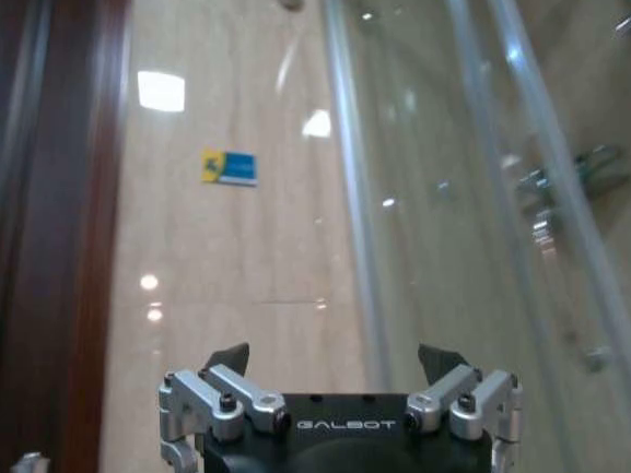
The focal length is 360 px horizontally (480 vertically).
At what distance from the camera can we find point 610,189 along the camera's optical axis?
1.129m

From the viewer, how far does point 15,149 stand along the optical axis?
2.504 ft

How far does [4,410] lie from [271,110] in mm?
710

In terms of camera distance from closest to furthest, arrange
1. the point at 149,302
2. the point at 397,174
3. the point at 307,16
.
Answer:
the point at 149,302 < the point at 397,174 < the point at 307,16

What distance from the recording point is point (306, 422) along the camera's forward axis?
12.9 centimetres

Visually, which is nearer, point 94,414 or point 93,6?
point 94,414

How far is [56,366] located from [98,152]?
1.050 feet

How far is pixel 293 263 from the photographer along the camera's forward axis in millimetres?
821

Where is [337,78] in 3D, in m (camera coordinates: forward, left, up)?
(1.013, -0.063, 0.338)

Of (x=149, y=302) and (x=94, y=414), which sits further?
(x=149, y=302)

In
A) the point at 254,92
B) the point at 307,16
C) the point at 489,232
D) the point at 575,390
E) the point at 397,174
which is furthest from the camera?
the point at 307,16

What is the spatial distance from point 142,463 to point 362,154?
69.6 centimetres

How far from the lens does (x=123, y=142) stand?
2.437 feet

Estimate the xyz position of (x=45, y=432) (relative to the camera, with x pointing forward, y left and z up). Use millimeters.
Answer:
(638, 485, -264)

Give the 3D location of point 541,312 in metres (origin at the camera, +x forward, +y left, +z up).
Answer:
(0.488, -0.312, -0.079)

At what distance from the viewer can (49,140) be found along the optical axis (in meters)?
0.788

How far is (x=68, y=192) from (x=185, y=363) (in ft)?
1.293

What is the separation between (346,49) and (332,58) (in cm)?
4.4

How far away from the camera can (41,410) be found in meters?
0.645

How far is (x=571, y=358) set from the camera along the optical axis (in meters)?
0.457

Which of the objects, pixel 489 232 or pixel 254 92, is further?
pixel 254 92

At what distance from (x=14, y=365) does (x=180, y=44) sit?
0.623 m

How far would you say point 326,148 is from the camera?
0.961m
